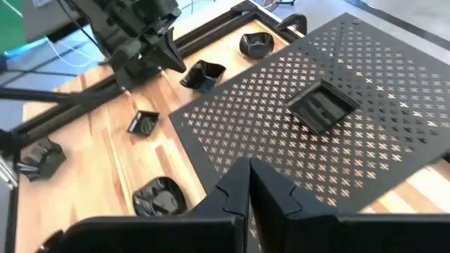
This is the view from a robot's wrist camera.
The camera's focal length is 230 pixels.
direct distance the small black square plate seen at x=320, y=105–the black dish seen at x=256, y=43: 34.1 centimetres
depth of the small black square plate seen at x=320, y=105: 27.5 centimetres
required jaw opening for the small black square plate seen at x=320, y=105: 5.9 centimetres
